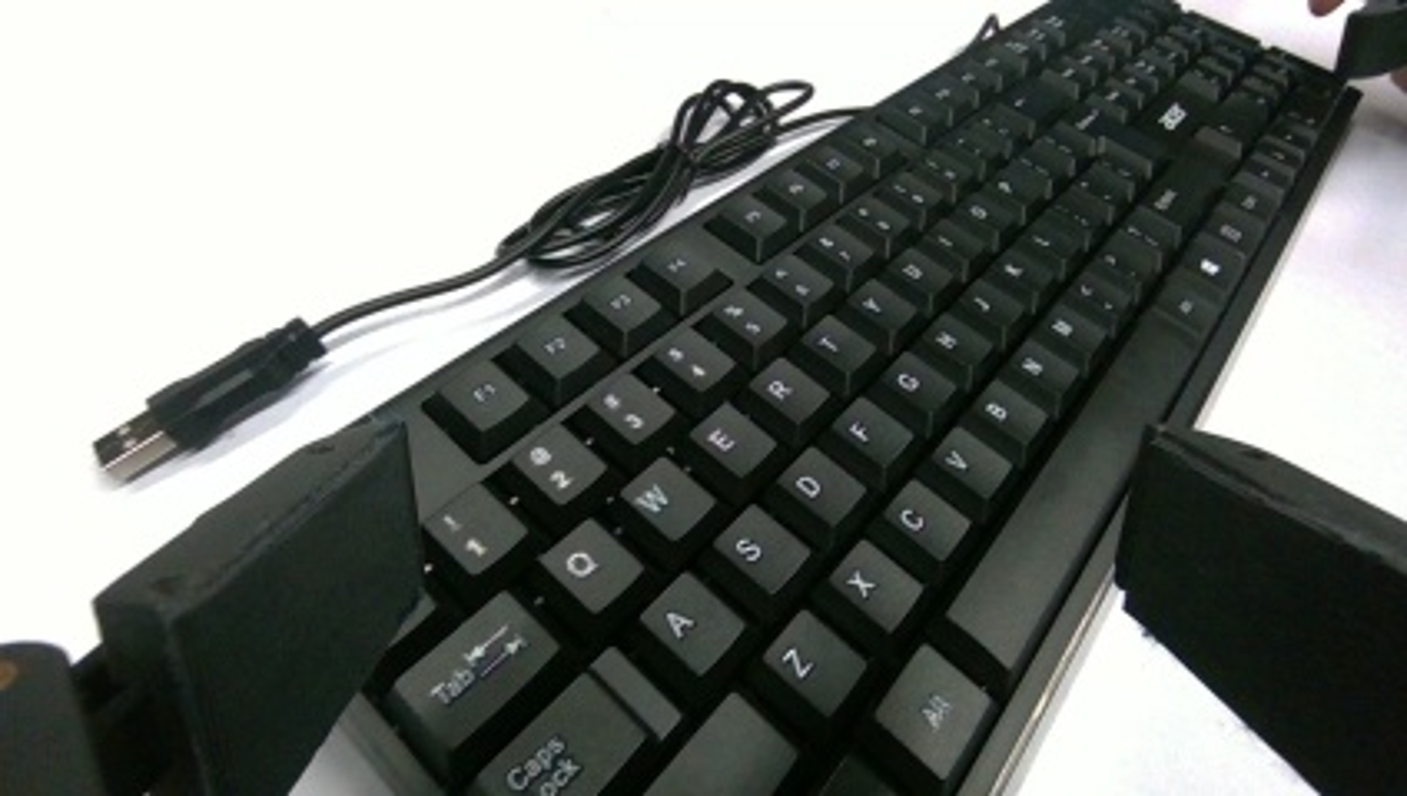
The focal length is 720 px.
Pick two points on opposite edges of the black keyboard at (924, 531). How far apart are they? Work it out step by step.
True span ≈ 13.4 cm
Edge pixels: (722, 200), (1037, 715)
Apparent span = √((1037 − 722)² + (715 − 200)²) = 604 px
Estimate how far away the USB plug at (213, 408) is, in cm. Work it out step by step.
True span ≈ 1.3 cm
Edge pixels: (195, 374), (225, 430)
Apparent span = √((225 − 195)² + (430 − 374)²) = 64 px
Distance = focal length × true span ÷ apparent span = 720 × 1.3 ÷ 64 = 14.6 cm
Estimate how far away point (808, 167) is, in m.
0.204
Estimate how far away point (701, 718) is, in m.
0.114
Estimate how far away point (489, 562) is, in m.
0.120
